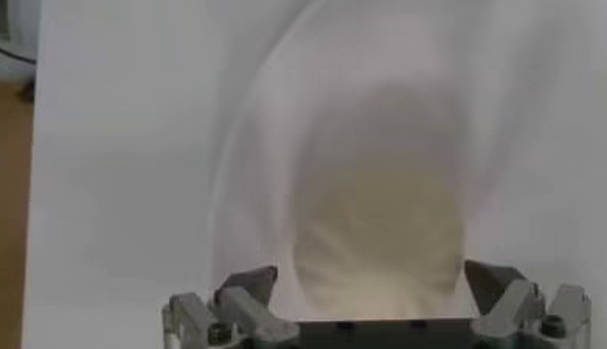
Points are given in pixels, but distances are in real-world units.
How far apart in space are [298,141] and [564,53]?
0.447ft

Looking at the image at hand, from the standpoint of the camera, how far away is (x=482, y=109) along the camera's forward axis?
244 millimetres

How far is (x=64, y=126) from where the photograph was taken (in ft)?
0.870

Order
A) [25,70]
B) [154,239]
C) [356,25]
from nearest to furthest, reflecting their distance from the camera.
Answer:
[356,25] → [154,239] → [25,70]

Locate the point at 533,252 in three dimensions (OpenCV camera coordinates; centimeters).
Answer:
(11.6, 3.9, 24.8)

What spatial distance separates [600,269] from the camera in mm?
245

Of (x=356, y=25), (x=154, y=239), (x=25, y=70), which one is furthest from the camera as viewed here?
(x=25, y=70)

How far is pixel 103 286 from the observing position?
0.877ft

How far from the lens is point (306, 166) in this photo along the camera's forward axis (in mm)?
247

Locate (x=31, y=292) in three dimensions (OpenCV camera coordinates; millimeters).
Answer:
(-134, 59, 270)

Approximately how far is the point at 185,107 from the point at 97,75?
46mm

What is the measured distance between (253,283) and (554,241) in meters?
0.153

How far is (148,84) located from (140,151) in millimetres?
33

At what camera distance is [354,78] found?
9.49 inches

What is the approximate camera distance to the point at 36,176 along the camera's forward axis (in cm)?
26.7

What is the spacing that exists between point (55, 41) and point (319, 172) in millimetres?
145

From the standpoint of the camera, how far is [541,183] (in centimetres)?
24.5

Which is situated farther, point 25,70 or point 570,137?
point 25,70

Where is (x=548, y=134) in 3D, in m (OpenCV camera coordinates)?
(0.122, -0.020, 0.243)

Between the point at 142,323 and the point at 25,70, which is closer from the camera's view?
the point at 142,323

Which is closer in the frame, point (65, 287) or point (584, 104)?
point (584, 104)

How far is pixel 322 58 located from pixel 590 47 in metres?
0.131

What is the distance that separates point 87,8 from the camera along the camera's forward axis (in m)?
0.262
